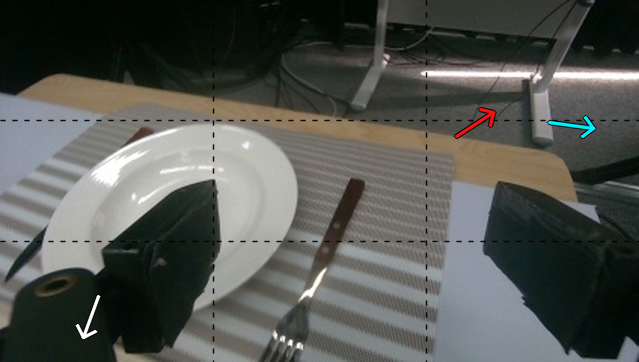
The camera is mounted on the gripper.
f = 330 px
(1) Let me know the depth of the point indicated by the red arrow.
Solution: 1.422 m, roughly.
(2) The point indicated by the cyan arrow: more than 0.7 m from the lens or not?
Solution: yes
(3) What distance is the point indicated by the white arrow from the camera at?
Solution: 0.047 m.
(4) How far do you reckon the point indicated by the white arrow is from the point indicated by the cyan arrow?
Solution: approx 1.739 m
